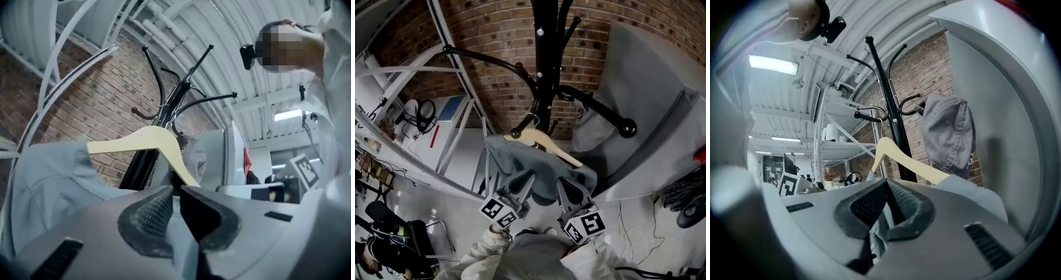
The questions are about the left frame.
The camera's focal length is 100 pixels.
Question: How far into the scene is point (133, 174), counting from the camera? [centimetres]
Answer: About 20.4 cm from the camera.

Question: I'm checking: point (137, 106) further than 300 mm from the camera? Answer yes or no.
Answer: Yes.

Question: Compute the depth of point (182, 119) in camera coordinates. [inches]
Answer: About 45.9 in.

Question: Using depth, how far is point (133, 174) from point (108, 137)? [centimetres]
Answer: Best guess: 52.0 cm.

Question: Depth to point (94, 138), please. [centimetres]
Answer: That's 50.4 cm.

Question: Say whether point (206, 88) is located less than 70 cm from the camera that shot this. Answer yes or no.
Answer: No.

